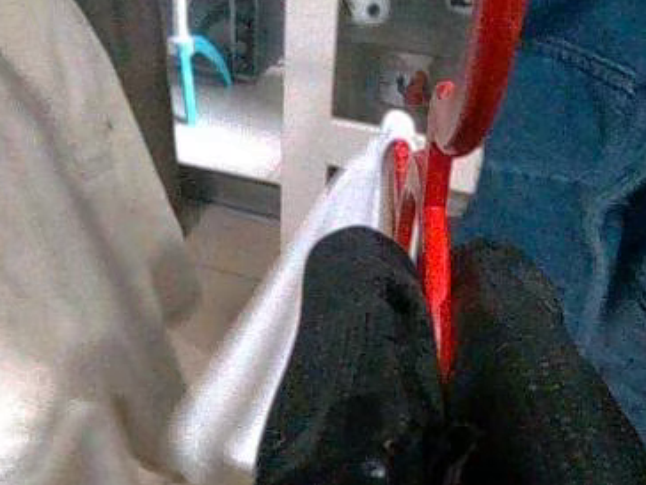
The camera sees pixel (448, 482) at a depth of 2.5 inches.
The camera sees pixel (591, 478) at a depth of 2.3 inches.
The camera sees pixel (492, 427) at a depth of 2.6 inches.
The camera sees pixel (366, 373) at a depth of 2.6 inches.
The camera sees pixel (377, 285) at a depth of 3.0 inches.
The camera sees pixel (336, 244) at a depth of 3.4 inches.
